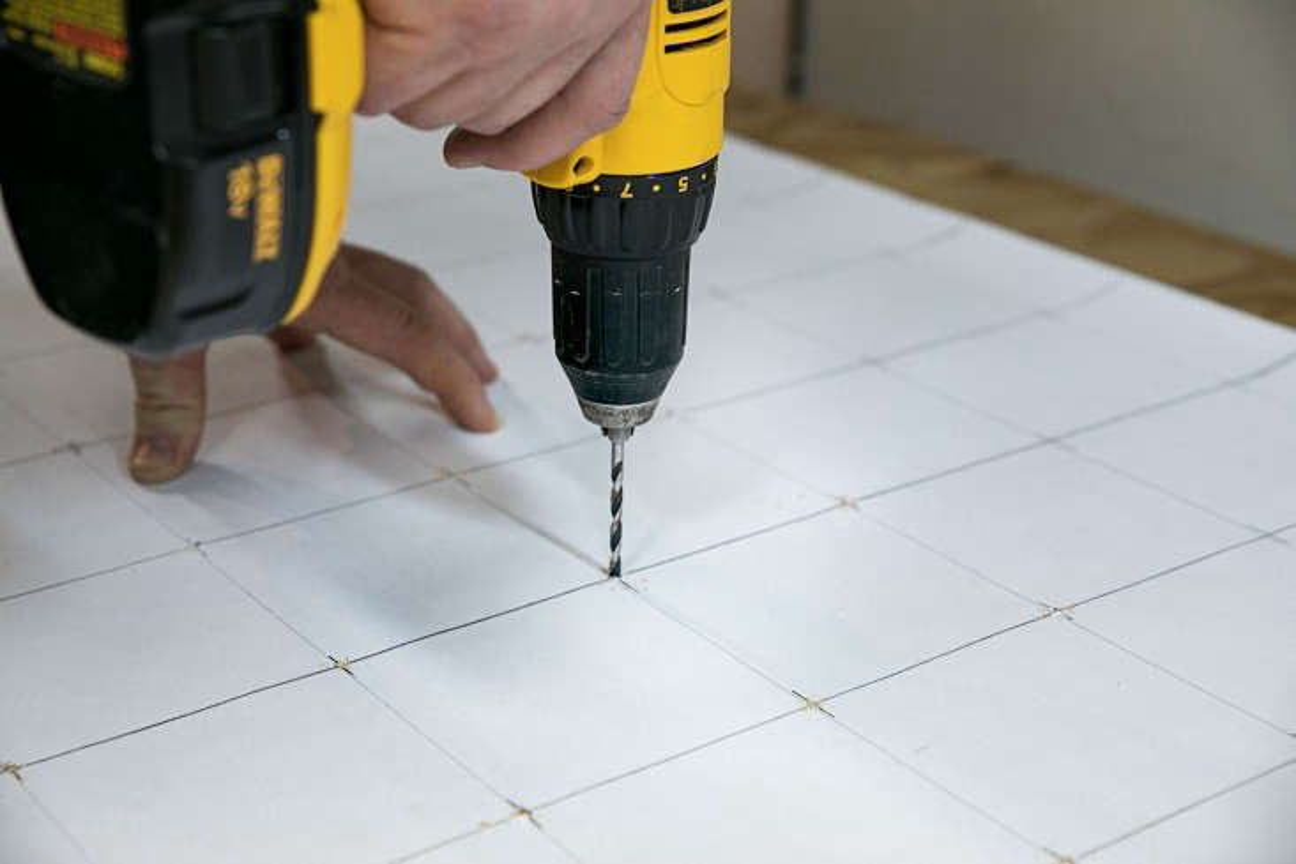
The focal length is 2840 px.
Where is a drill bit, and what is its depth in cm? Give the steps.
Pixel: (617, 495)
Endpoints: (614, 578), (619, 430)
Span in pixels = sqrt((619 - 614)^2 + (578 - 430)^2) = 148 px
Physical span ≈ 4.6 cm
Depth = focal length * physical span / span in pixels = 2840 * 4.6 / 148 = 88.3 cm
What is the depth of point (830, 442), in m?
1.01
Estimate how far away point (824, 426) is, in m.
1.03
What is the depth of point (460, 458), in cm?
100.2
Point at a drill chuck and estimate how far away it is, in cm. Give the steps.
Pixel: (625, 283)
Endpoints: (607, 428), (635, 177)
Span in pixels = sqrt((635 - 607)^2 + (428 - 177)^2) = 253 px
Physical span ≈ 7.4 cm
Depth = focal length * physical span / span in pixels = 2840 * 7.4 / 253 = 83.1 cm
